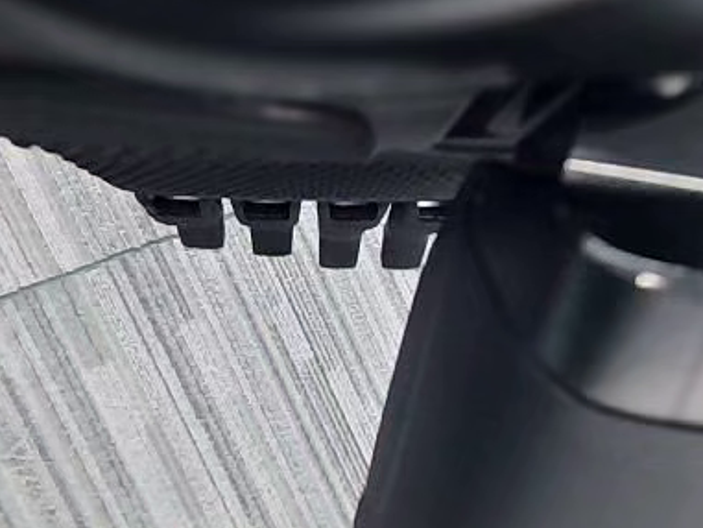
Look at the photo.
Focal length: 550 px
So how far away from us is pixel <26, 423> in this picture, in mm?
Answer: 525
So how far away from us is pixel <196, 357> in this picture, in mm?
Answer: 628
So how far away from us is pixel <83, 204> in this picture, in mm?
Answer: 597
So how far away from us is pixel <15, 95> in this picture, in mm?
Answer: 51
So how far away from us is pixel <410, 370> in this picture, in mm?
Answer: 66
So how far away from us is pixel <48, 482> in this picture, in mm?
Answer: 524
